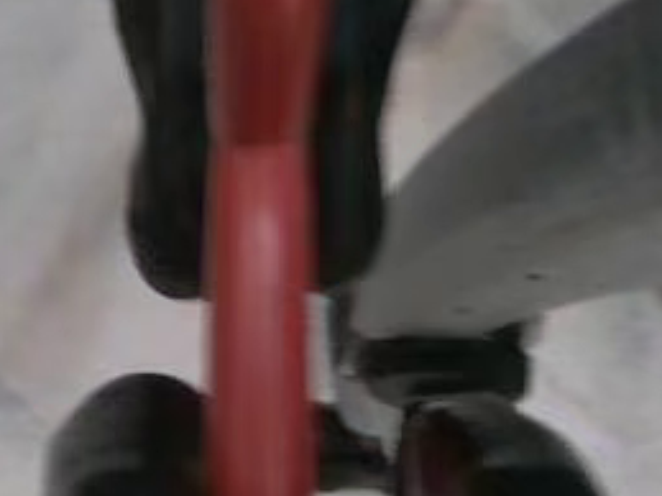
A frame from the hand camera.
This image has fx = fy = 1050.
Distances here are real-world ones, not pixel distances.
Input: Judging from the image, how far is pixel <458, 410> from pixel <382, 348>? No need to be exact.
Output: 37 cm.
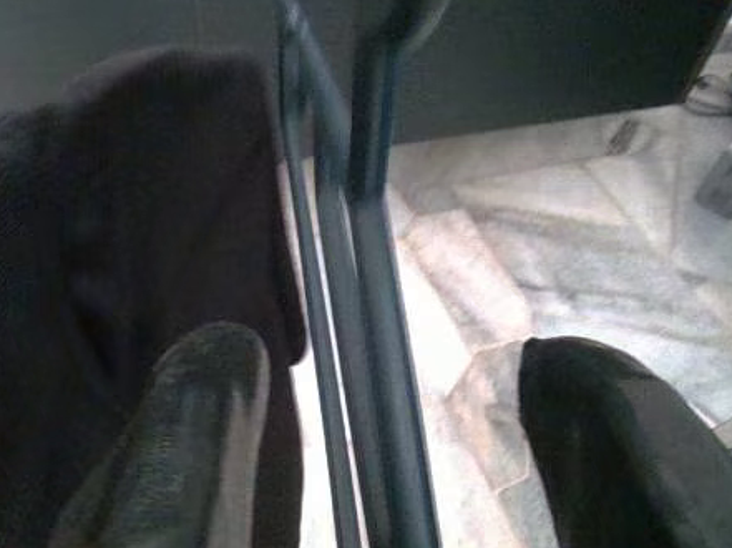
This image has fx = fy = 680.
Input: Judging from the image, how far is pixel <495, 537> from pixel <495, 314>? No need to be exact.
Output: 35 cm.
